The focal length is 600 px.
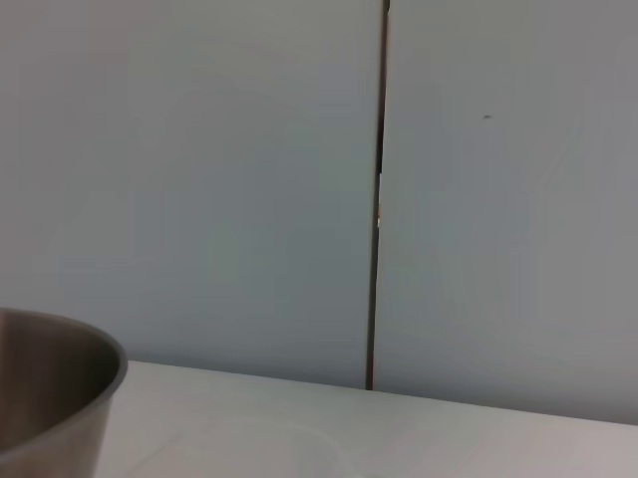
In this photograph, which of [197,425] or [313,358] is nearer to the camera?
[197,425]

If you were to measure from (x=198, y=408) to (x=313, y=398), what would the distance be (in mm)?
86

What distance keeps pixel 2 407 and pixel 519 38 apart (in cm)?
38.1

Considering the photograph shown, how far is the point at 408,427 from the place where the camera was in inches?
16.56

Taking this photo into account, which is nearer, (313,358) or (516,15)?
(516,15)

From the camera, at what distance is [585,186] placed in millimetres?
437

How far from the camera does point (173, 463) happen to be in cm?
35.7

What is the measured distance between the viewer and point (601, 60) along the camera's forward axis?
0.416m

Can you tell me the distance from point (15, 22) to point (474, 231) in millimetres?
381

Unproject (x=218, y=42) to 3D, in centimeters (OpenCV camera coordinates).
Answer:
(-8.0, -14.8, 45.4)

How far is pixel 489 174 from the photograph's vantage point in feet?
1.462

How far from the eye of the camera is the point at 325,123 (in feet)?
1.496

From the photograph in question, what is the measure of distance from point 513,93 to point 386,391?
0.834 feet

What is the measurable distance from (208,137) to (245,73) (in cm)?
5.8

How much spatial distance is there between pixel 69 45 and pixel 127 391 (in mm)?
267

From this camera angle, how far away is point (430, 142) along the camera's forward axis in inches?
17.60

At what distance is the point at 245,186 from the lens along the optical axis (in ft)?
1.566

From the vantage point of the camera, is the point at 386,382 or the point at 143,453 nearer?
the point at 143,453

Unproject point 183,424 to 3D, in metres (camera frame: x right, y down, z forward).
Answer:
(-0.096, 0.125, 0.410)

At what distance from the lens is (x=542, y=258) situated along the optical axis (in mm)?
454

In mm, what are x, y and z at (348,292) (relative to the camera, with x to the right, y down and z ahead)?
(18, 42, 485)
